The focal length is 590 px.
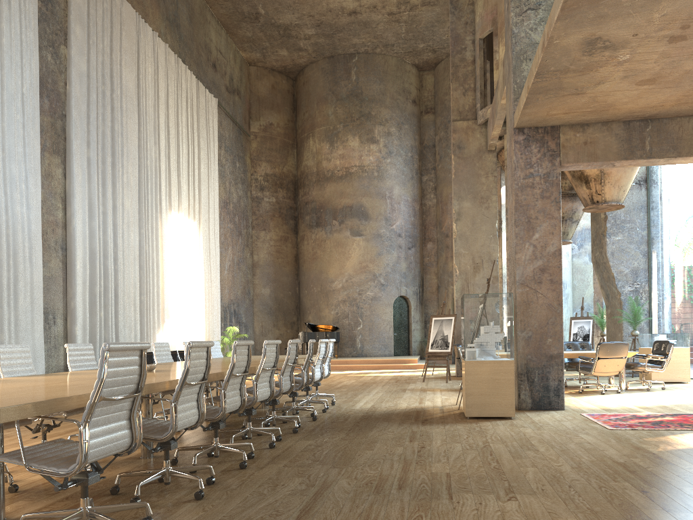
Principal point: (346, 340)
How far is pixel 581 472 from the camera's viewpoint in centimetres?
438

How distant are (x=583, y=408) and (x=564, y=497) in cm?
486

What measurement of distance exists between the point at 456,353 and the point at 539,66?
230 inches

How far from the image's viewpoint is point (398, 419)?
7446 millimetres

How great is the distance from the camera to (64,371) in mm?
11128

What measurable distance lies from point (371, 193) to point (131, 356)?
19.7 metres

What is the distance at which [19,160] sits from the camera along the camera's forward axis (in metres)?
9.79

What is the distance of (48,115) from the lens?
1079 cm

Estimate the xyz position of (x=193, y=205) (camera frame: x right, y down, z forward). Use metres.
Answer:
(-4.36, -3.83, 16.91)

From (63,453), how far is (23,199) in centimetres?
834

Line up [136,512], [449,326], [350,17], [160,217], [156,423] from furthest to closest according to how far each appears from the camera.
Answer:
[350,17]
[160,217]
[449,326]
[156,423]
[136,512]

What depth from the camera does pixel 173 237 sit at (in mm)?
15555

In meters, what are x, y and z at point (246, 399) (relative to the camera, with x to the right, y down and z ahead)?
(-0.87, 0.51, 5.17)

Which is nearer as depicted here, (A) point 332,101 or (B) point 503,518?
(B) point 503,518

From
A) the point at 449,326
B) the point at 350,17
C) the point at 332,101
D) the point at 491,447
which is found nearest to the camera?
the point at 491,447

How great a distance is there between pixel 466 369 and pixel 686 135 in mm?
4285

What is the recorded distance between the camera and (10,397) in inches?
116

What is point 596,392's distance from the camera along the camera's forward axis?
10.5 m

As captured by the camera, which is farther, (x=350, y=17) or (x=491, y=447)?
(x=350, y=17)

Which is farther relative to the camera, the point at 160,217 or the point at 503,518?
the point at 160,217

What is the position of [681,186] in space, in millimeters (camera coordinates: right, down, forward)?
(9597, -4412, 17056)

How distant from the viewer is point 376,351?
21999 millimetres

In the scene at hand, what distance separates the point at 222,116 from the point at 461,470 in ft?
59.7
